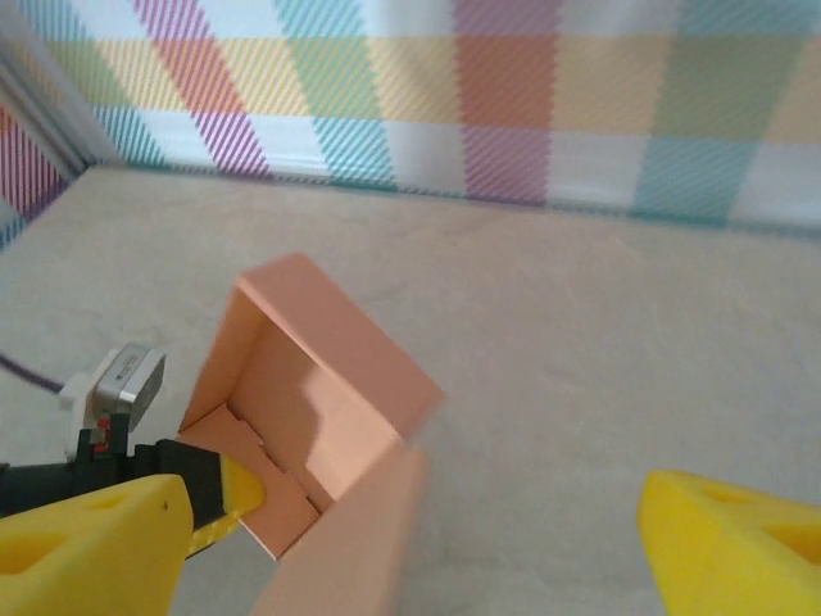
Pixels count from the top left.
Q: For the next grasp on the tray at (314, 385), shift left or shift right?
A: Left
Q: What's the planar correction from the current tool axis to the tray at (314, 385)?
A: 5.1 cm left, 8.7 cm down
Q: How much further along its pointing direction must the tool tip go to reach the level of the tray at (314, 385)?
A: 16.1 cm
